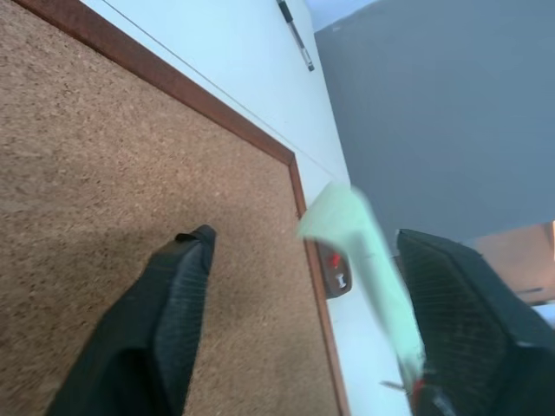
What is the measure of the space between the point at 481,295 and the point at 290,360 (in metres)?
0.16

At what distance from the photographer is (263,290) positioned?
0.657ft

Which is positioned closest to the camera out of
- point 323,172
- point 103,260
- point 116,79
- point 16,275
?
point 16,275

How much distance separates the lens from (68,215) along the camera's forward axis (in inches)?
4.10

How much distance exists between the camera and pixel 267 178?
0.25 metres

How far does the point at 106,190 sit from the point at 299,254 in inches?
6.81

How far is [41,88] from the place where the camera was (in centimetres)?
10.7

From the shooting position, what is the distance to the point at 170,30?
0.21 m

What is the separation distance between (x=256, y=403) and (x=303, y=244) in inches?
5.47

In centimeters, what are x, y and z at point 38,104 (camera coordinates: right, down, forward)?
(-7.5, -3.3, 10.5)

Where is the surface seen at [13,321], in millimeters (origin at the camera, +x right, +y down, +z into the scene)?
(-66, 28, 84)

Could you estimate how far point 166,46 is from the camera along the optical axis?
19.8cm

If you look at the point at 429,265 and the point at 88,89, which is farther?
the point at 88,89

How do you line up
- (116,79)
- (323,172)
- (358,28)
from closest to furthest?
(116,79) → (323,172) → (358,28)

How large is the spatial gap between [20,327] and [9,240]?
22 mm

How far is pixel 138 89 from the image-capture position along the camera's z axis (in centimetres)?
15.0

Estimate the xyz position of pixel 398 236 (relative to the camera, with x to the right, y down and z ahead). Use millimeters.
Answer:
(37, 8, 106)

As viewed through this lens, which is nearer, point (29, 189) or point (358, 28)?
point (29, 189)

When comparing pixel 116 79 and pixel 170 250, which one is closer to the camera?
pixel 170 250

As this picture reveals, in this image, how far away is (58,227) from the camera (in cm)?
10.0

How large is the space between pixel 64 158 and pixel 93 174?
0.034ft

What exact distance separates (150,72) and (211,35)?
12.2 centimetres

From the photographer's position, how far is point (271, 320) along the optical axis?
0.20m
